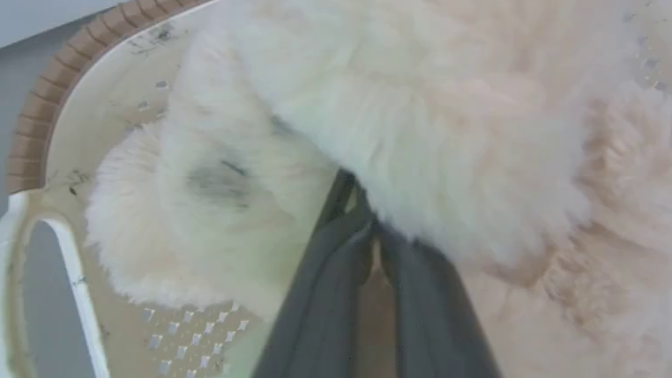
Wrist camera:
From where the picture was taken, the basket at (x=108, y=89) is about 19.2 cm away.
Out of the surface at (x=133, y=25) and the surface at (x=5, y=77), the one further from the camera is the surface at (x=5, y=77).
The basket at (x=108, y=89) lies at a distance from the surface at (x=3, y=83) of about 21.1 cm.
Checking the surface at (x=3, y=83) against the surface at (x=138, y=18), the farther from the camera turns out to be the surface at (x=3, y=83).
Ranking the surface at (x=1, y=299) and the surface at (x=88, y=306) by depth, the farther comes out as the surface at (x=88, y=306).
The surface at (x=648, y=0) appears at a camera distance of 17.2 cm.
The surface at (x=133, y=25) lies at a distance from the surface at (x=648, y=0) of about 22.4 cm.
